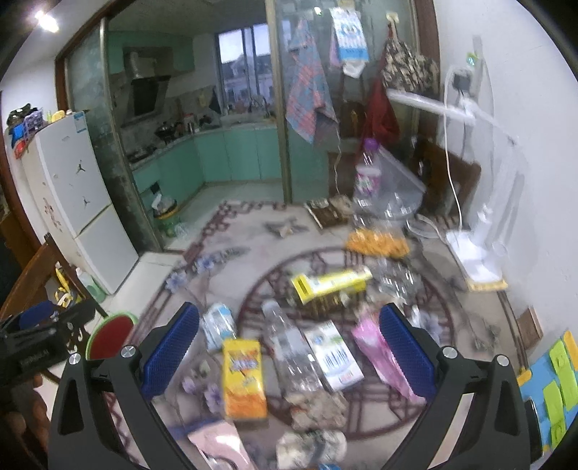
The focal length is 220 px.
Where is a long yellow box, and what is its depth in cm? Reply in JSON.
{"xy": [329, 284], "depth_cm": 39.5}
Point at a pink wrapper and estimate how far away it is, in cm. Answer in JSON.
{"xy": [379, 358], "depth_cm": 29.0}
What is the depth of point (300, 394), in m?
0.245
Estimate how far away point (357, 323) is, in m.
0.380
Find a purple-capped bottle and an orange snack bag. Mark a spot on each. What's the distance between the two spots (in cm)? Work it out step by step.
Purple-capped bottle: pixel (369, 170), depth ≈ 46.7 cm
Orange snack bag: pixel (376, 242), depth ≈ 50.2 cm
Gap across the image ≈ 16.7 cm
Depth gap = 50.2 - 46.7 = 3.5 cm
Straight-line distance = √(gap across the image² + depth gap²) = √(16.7² + 3.5²) = 17.1 cm
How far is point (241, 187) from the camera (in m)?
2.659
